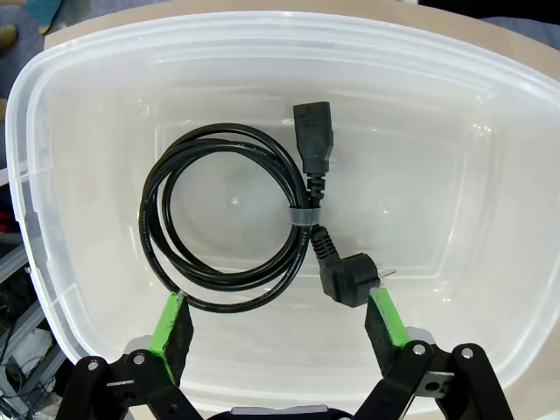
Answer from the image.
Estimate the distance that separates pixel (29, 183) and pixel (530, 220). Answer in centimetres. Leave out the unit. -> 31.3
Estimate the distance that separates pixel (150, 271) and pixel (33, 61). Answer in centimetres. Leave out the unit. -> 19.6
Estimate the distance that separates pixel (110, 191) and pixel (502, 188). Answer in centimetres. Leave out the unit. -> 30.1
